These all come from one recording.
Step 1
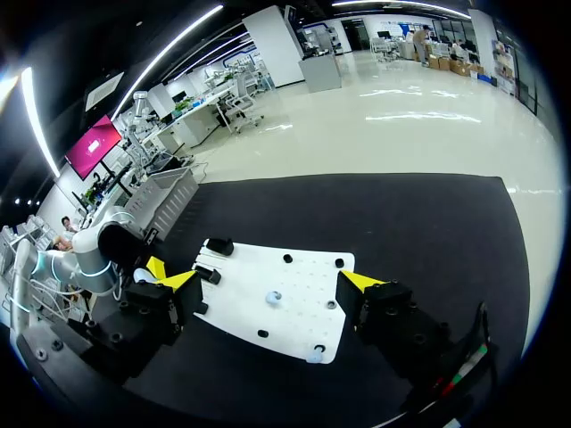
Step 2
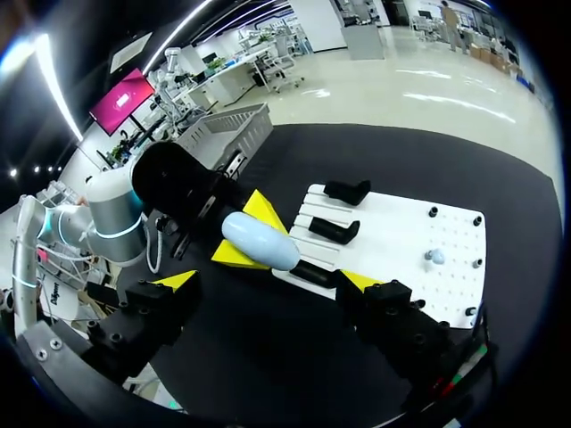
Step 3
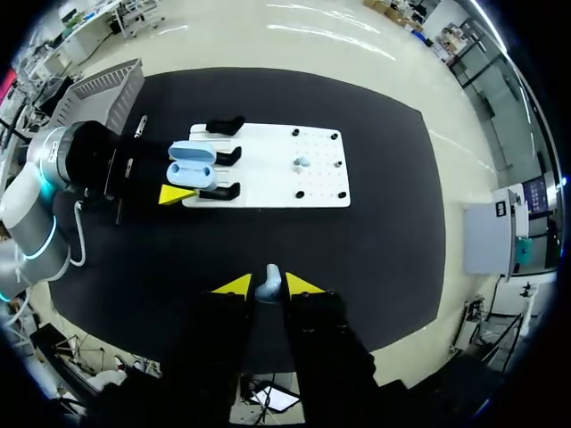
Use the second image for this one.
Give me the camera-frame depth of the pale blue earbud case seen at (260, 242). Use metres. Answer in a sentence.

Measured from the camera, the pale blue earbud case seen at (260, 242) is 0.107 metres away.

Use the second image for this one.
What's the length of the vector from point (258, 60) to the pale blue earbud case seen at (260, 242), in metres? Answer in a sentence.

A string stretched from point (258, 60) to the pale blue earbud case seen at (260, 242) would measure 3.667 metres.

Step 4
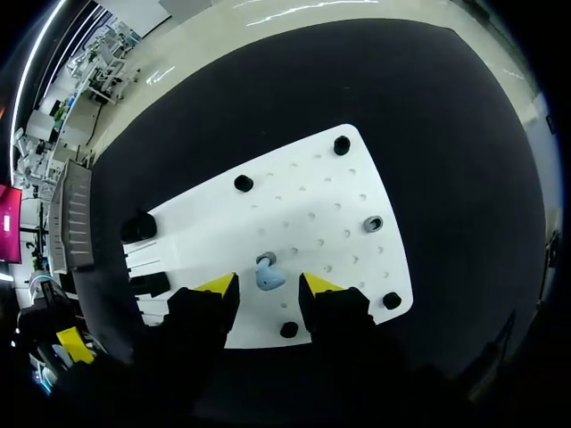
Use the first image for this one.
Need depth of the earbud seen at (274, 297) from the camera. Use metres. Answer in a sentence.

The z-distance from the camera to the earbud seen at (274, 297) is 0.227 metres.

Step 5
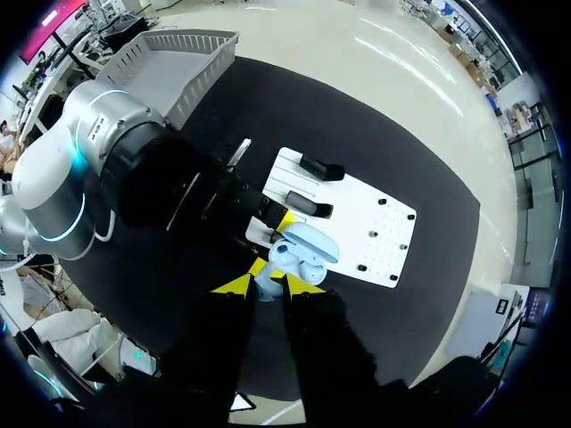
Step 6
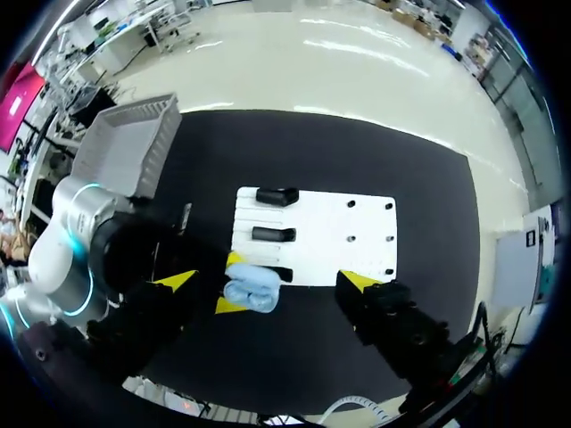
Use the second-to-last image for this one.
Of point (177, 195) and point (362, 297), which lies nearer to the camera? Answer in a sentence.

Looking at point (177, 195) and point (362, 297), what sits nearer the lens is point (177, 195).

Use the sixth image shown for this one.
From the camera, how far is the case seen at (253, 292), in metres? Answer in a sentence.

Looking through the camera, the case seen at (253, 292) is about 0.155 metres away.

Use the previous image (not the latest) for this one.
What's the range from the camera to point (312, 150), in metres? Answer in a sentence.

The depth of point (312, 150) is 0.304 metres.

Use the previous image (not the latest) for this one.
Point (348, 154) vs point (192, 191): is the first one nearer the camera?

No.

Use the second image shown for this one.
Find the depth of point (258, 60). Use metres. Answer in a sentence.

The camera is separated from point (258, 60) by 2.602 metres.

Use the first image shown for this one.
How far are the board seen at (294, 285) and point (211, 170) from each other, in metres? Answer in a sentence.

The distance separating the board seen at (294, 285) and point (211, 170) is roughly 2.439 metres.

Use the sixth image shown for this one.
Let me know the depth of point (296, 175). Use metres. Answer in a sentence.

Point (296, 175) appears at a camera distance of 0.335 metres.

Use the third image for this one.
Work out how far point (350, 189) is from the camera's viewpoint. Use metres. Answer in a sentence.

The depth of point (350, 189) is 0.342 metres.

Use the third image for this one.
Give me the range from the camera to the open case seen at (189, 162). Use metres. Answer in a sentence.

The scene depth at the open case seen at (189, 162) is 0.161 metres.

